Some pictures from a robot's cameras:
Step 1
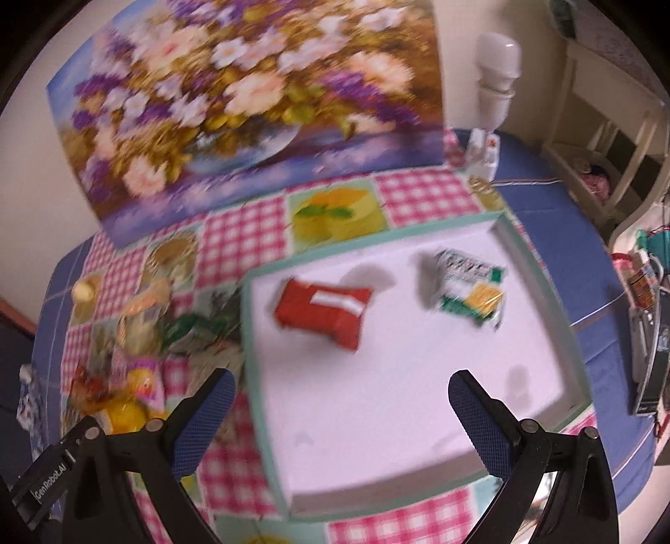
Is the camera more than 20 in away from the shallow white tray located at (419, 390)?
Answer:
No
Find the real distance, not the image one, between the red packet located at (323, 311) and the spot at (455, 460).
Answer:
About 6.8 in
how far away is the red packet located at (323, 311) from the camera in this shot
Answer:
About 8.4 in
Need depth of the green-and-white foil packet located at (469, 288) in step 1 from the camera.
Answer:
About 8.1 in
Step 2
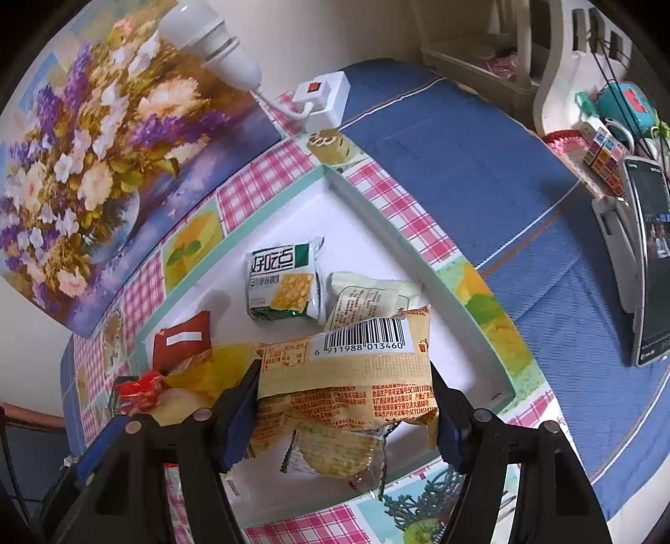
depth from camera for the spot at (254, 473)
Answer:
About 6.8 in
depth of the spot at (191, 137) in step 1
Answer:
About 9.9 in
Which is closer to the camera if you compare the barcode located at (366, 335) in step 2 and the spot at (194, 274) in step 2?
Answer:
The barcode located at (366, 335) in step 2
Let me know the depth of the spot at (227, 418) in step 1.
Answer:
About 8.1 in
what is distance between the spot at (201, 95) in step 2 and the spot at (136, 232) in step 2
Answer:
About 8.5 in
